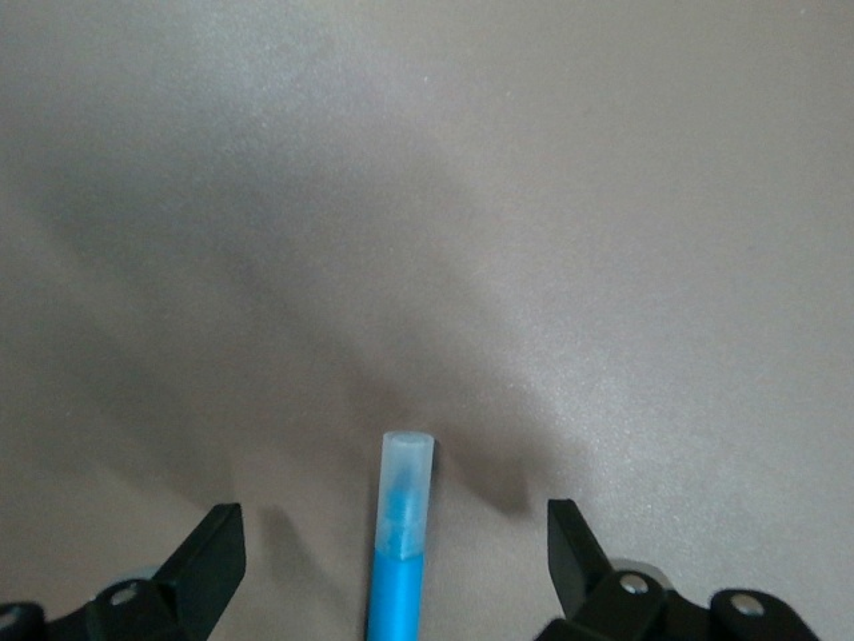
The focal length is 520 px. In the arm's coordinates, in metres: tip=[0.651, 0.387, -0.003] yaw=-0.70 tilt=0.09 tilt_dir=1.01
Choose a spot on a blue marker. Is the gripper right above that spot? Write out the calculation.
Blue marker: pixel (402, 536)
Going straight down, the gripper lands at: (396, 510)
Error right in the image ≈ 0.003 m
Error up in the image ≈ -0.003 m
Image right, in the arm's axes = (cos(yaw), sin(yaw)) = (cos(-0.70), sin(-0.70)) = (0.765, -0.644)
Image up, in the arm's axes = (-sin(yaw), cos(yaw)) = (0.644, 0.765)
Move = error right × image right + error up × image up = 0.003 × (0.765, -0.644) + (-0.003) × (0.644, 0.765) = (0.000, -0.004) m
New position = tip + move = (0.651, 0.387) + (0.000, -0.004) = (0.651, 0.383) m
Distance to move = √(0.000² + (-0.004)²) = 0.004 m
Lined up (within 0.02 m)? 0.004 < 0.02, so yes
